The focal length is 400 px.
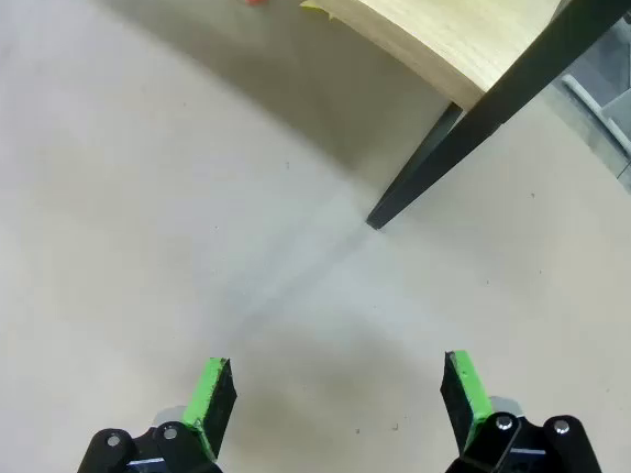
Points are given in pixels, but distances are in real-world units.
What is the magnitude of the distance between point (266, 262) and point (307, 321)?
0.153ft

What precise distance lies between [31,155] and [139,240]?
0.122 metres

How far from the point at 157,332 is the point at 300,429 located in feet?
0.371

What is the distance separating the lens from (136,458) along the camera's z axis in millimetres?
82

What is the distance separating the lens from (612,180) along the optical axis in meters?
0.310

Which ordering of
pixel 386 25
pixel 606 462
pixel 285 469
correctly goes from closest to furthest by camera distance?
pixel 386 25, pixel 285 469, pixel 606 462

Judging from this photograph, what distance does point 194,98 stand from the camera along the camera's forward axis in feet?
0.892

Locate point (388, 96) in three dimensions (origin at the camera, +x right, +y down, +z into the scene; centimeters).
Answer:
(5.6, -10.8, 29.0)

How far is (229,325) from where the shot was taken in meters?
0.247

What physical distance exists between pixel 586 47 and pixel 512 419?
0.097 metres

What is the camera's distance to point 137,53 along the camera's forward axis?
10.79 inches

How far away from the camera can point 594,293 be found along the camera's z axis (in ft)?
0.934

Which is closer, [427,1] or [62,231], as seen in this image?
[427,1]

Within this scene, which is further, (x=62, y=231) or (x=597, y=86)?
(x=597, y=86)

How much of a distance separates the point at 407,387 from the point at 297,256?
0.117m

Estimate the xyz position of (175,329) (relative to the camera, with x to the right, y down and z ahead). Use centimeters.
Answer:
(-9.1, 6.0, 24.2)

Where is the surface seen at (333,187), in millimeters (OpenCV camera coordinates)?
(12, -34, 271)

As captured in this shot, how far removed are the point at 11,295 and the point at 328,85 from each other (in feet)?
0.940

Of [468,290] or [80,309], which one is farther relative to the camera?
[468,290]

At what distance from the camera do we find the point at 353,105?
11.22 inches

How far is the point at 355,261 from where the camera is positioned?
0.264 meters

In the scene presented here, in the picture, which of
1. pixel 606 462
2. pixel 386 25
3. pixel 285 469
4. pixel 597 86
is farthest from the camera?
pixel 597 86

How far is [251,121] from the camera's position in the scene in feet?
0.897
